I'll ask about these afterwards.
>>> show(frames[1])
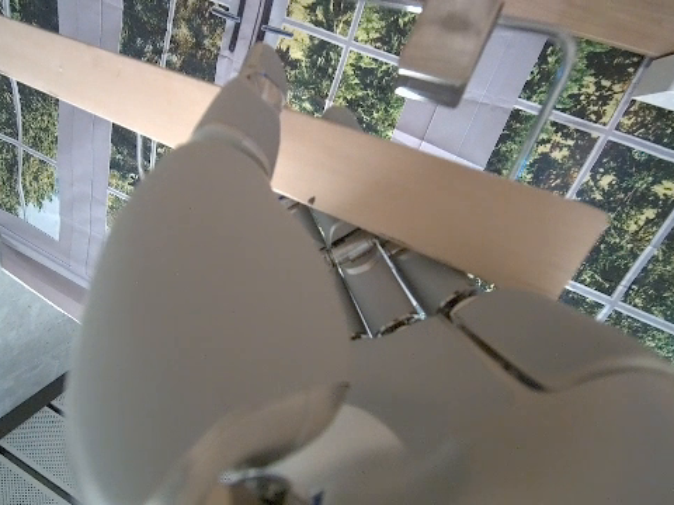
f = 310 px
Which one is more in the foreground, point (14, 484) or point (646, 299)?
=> Point (646, 299) is the nearer one.
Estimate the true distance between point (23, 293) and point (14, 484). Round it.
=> My estimate is 0.64 m.
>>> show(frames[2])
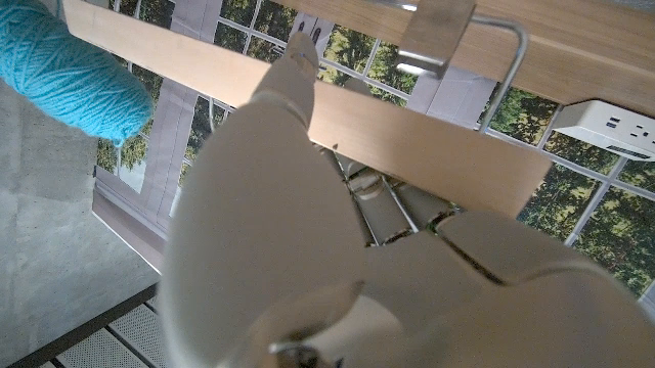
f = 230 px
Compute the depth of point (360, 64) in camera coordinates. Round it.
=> It's about 0.54 m away.
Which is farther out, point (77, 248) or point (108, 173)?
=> Point (77, 248) is the more distant one.
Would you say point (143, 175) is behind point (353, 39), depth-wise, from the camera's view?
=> Yes.
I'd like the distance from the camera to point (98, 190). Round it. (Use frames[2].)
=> Roughly 0.90 m from the viewpoint.
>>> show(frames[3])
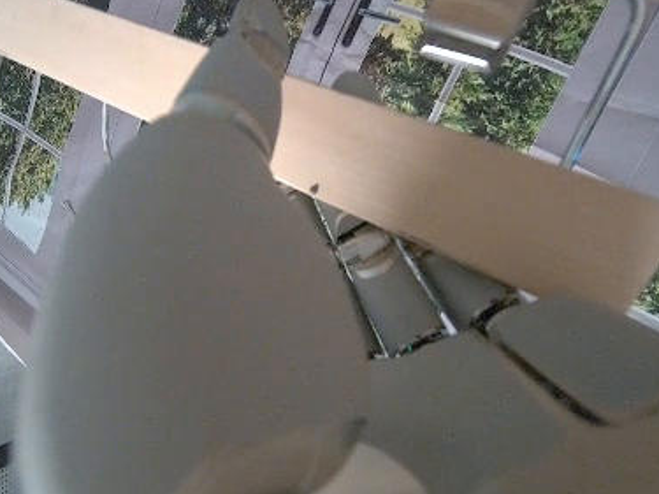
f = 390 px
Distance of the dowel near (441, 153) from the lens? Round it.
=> Around 0.11 m.
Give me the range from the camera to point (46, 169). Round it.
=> Approximately 0.73 m.
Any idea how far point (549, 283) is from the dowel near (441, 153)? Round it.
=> roughly 0.04 m
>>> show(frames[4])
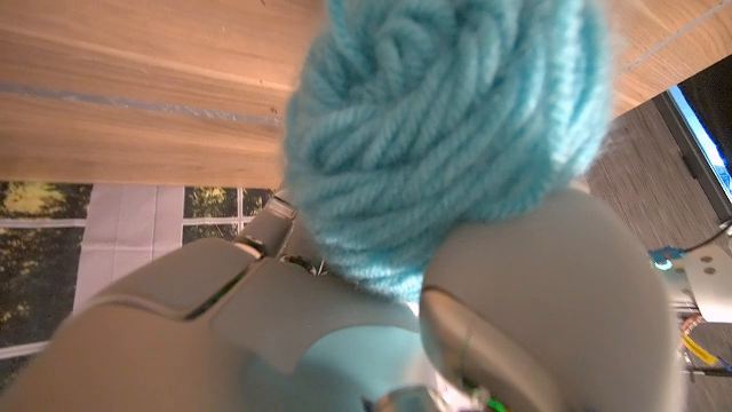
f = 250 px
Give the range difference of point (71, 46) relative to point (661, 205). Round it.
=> My estimate is -1.09 m.
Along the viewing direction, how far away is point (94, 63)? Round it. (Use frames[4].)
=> It's 0.31 m away.
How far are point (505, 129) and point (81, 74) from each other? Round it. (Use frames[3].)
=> It's about 0.47 m.
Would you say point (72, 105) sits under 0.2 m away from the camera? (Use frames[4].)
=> No.
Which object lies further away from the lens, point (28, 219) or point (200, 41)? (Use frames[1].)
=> Point (28, 219), by depth.
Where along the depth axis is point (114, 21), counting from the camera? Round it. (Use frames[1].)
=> Its depth is about 0.57 m.
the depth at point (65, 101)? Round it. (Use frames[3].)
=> That's 0.71 m.
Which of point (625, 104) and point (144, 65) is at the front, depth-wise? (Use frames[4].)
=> Point (144, 65) is closer to the camera.
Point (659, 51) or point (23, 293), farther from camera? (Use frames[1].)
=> Farther: point (23, 293)
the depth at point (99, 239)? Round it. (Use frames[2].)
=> I'd say 1.08 m.
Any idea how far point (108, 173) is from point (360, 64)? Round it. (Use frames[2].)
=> 0.98 m or so.
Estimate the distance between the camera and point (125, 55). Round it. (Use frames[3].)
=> Its depth is about 0.15 m.
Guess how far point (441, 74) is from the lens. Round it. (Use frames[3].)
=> Roughly 0.52 m.
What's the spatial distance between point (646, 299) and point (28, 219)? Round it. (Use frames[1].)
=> Straight line: 1.34 m.
